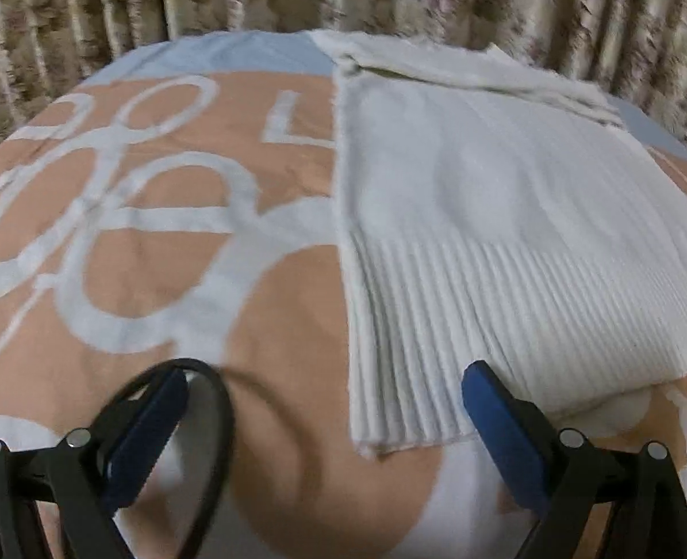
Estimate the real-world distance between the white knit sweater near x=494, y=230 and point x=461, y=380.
87 millimetres
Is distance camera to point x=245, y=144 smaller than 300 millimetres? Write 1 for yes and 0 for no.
1
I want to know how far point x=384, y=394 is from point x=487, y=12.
865 millimetres
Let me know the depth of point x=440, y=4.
533 millimetres
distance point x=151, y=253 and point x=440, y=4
720 millimetres
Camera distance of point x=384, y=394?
110 millimetres
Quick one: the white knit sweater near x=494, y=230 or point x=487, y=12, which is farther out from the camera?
point x=487, y=12
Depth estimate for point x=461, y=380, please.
115 millimetres
